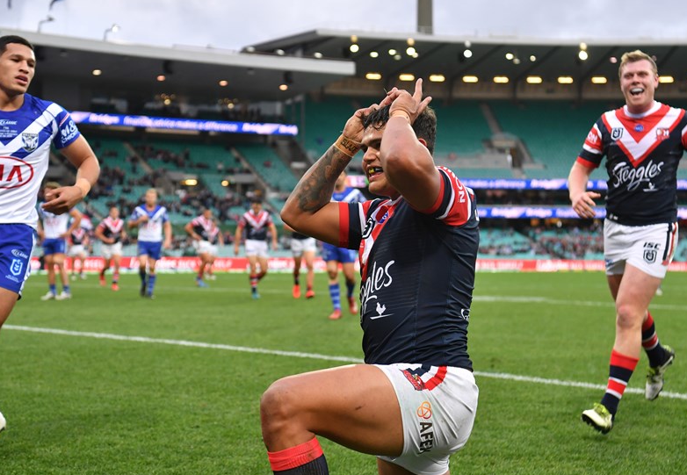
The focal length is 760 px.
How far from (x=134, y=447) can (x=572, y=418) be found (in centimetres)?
300

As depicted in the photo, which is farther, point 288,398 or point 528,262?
point 528,262

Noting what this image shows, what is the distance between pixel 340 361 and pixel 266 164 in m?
42.6

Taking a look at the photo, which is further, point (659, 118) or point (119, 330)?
point (119, 330)

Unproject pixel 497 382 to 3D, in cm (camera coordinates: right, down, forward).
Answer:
(137, 129, 675)

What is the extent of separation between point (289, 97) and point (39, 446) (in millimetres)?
50105

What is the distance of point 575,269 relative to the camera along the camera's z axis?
125 ft

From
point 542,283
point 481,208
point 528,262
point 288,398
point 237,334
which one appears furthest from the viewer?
point 481,208

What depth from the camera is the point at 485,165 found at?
55.0 metres

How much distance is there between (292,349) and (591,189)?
148 ft

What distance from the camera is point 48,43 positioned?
125ft

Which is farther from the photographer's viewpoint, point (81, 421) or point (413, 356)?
point (81, 421)

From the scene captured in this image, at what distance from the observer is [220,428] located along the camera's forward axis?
16.7 feet

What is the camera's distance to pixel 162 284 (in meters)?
22.5

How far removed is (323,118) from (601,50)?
19.9 metres

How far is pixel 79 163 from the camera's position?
520 cm

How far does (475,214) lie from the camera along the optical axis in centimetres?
284

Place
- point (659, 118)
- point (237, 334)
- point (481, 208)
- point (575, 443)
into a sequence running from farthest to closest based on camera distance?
point (481, 208)
point (237, 334)
point (659, 118)
point (575, 443)

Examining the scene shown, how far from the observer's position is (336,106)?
57.5 m

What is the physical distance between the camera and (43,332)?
34.1ft

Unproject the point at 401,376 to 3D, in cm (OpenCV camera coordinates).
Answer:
(19, 46, 250)

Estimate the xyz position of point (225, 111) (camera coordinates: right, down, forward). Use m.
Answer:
(-7.86, -8.35, 50.48)

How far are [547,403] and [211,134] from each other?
4712cm
